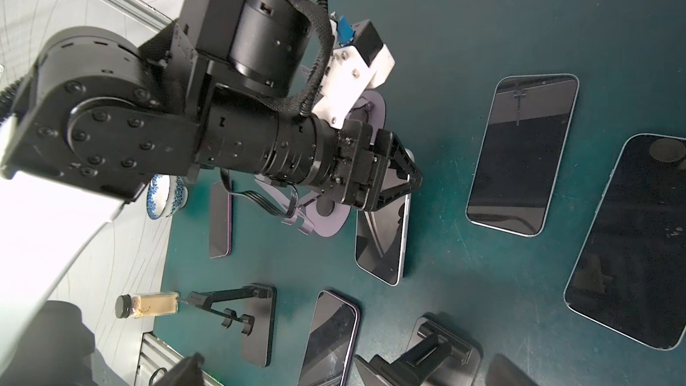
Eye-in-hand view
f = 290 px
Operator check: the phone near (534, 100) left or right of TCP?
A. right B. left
A
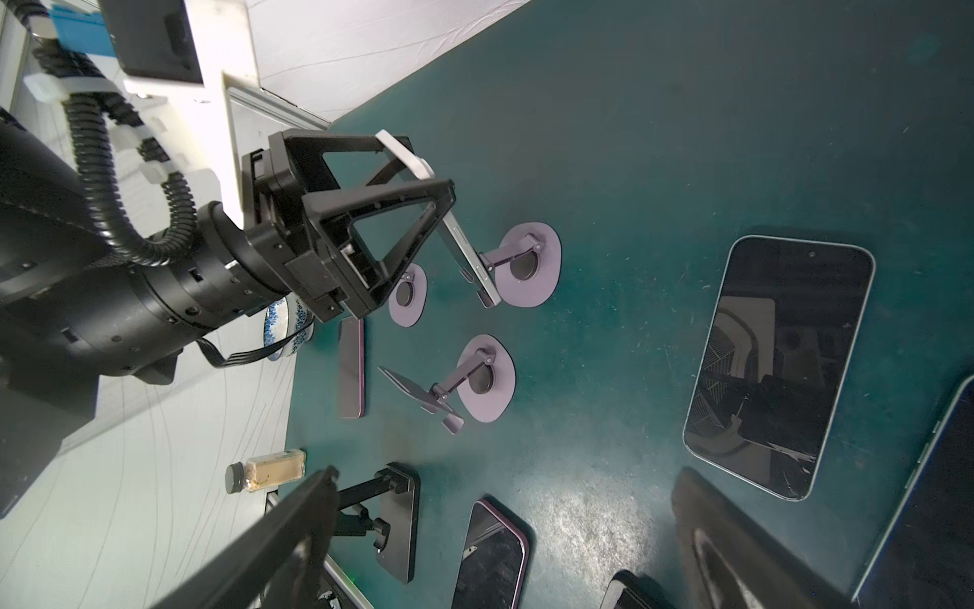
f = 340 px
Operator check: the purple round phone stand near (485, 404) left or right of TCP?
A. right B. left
B
